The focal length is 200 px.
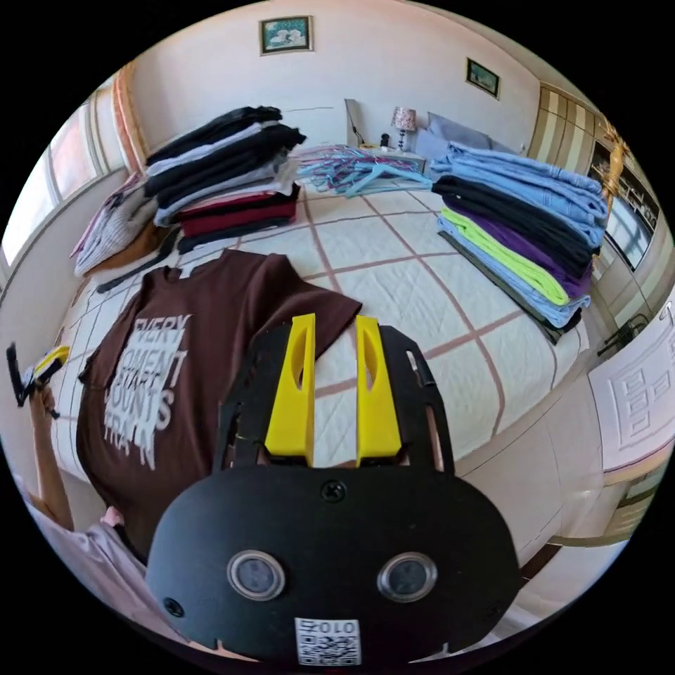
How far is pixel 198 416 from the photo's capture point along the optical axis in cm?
20.5

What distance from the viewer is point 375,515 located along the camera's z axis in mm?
40

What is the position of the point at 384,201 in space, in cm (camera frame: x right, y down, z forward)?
(13.9, -43.7, 50.1)

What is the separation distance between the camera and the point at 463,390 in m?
0.23

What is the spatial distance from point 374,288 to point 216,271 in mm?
306

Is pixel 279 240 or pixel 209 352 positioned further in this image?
pixel 279 240

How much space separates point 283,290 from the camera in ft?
0.94

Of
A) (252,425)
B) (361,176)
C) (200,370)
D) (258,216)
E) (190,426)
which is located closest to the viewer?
(252,425)

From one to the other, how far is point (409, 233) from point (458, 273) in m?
0.16

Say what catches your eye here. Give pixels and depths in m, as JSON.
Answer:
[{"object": "shirt", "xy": [162, 365], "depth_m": 0.236}]

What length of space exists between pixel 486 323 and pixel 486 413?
14.5 cm

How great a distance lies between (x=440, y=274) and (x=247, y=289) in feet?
1.14

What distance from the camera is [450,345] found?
256 millimetres

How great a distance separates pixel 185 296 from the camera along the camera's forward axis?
12.10 inches

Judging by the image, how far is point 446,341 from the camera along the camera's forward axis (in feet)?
0.85

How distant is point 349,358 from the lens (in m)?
0.25

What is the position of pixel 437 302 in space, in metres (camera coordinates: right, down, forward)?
(0.161, -0.069, 0.294)

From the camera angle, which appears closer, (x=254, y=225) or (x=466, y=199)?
(x=466, y=199)
